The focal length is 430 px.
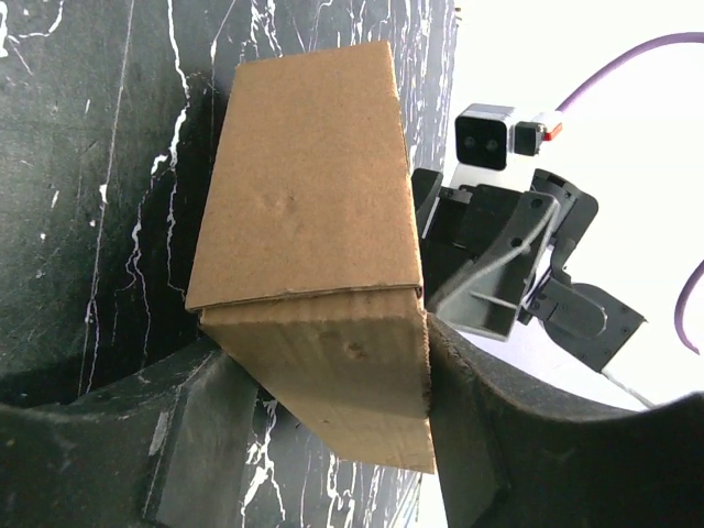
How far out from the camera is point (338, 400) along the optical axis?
5.40 inches

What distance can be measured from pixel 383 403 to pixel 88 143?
107 millimetres

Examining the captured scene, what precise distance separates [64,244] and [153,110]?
0.04m

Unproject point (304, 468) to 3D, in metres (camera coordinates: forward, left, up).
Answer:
(0.240, 0.022, -0.113)

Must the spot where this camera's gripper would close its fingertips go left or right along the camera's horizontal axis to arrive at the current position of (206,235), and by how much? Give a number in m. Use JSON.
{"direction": "left", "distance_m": 0.031}

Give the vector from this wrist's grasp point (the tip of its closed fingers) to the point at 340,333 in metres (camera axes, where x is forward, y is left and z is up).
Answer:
(-0.053, -0.001, 0.004)

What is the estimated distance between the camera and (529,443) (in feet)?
0.20

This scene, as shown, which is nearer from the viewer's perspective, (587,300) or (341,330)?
(341,330)

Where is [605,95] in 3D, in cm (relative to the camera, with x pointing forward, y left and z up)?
(65.8, -40.4, 26.5)

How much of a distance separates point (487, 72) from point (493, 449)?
0.77 meters

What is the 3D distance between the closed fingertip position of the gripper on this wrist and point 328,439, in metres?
0.07

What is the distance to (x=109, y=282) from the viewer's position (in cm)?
10.7

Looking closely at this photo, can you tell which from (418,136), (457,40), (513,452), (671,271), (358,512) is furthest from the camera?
(457,40)

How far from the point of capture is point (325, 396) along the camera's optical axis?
134mm

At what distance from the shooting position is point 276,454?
0.677 ft

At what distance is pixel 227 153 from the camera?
11.8 centimetres

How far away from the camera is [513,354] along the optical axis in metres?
0.67

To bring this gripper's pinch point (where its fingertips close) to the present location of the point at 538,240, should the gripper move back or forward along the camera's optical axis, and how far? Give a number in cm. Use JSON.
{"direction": "forward", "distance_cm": 12.4}

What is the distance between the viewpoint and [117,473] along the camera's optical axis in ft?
0.19

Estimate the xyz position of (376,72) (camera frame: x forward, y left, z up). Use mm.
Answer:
(130, -10, 59)

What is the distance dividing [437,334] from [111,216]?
0.09m

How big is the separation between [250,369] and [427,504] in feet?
2.33

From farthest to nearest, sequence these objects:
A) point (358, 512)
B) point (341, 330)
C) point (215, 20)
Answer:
point (358, 512) > point (215, 20) > point (341, 330)

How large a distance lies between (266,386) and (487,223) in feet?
0.73

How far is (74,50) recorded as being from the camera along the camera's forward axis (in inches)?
3.66

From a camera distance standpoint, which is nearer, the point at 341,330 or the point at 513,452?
the point at 513,452
